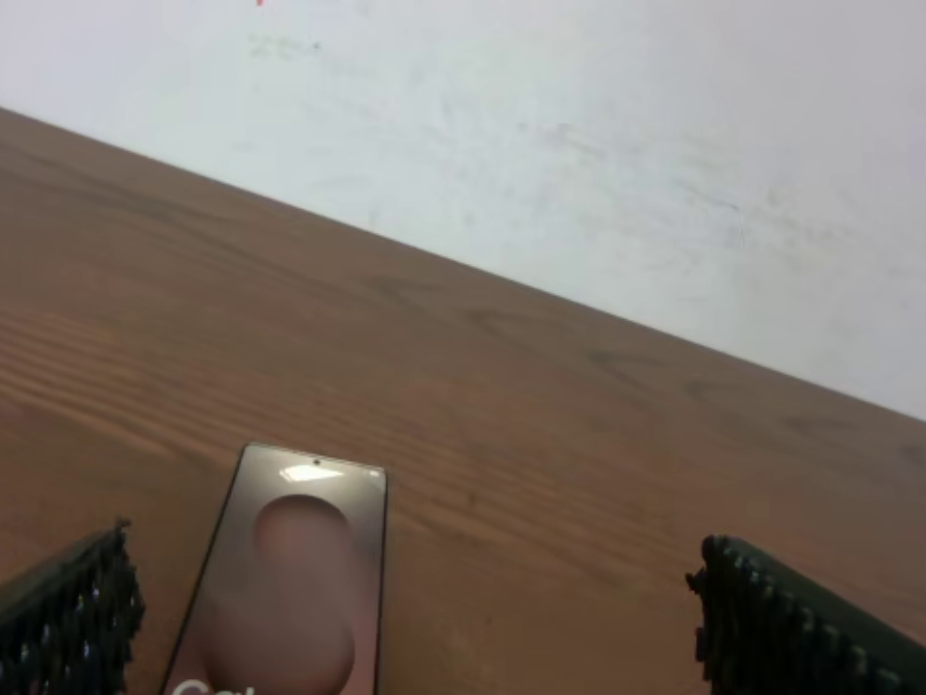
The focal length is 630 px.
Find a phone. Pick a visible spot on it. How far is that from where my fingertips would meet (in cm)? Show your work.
Where the fingertips would meet: pixel (429, 570), depth ≈ 9.5 cm
Phone: pixel (278, 638), depth ≈ 24.6 cm
Forward = object depth - fingertip depth = 24.6 - 9.5 = 15.1 cm
Right of the fingertips ≈ -6.1 cm
Down from the fingertips ≈ 8.1 cm
Straight-line distance = √(forward² + right² + down²) = √(15.1² + (-6.1)² + 8.1²) = 18.2 cm
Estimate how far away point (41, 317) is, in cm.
35.8
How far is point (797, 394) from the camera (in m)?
0.635
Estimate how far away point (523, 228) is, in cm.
60.8
